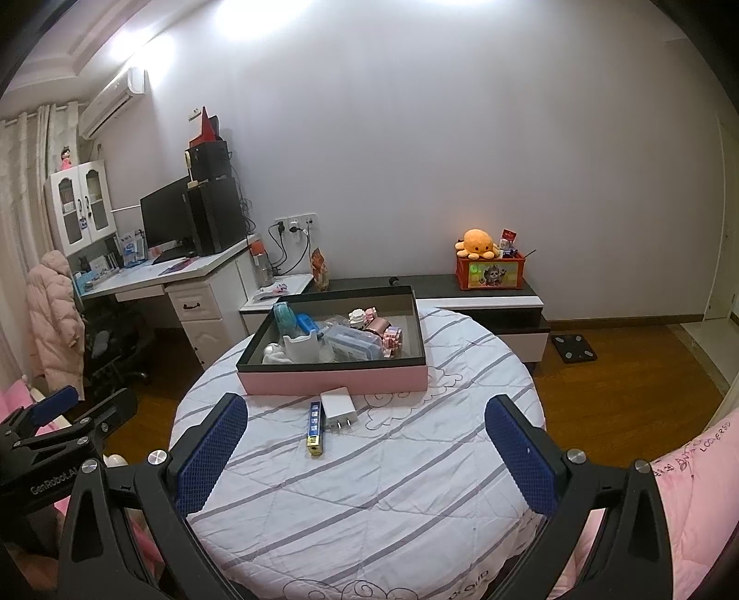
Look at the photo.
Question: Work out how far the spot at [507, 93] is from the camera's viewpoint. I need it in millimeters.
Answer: Around 947 millimeters.

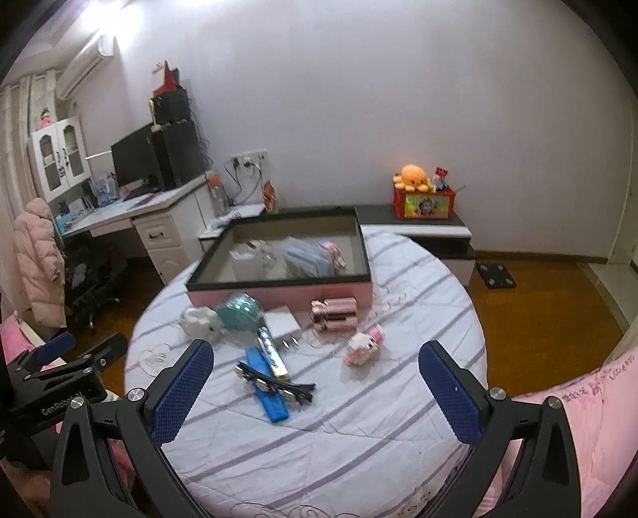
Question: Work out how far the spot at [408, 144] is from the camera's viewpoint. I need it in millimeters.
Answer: Around 1169 millimeters.

